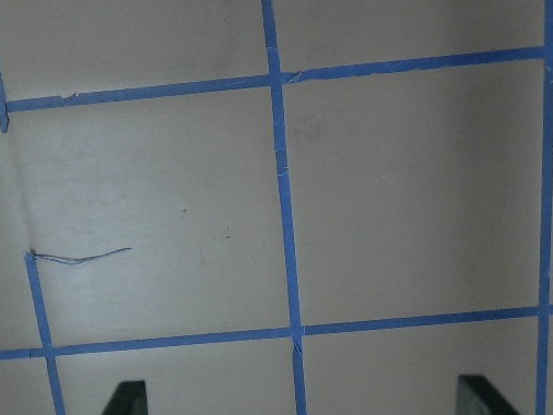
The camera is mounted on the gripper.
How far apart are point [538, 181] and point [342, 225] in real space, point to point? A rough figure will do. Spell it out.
Eighteen centimetres.
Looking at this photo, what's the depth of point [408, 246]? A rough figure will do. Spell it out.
Forty-eight centimetres.
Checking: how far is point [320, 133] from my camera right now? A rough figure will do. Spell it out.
Forty-six centimetres.
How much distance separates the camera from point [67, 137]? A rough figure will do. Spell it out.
Forty-five centimetres.
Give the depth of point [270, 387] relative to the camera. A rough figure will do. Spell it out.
Fifty-one centimetres.
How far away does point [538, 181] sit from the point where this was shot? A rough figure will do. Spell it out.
Forty-seven centimetres.
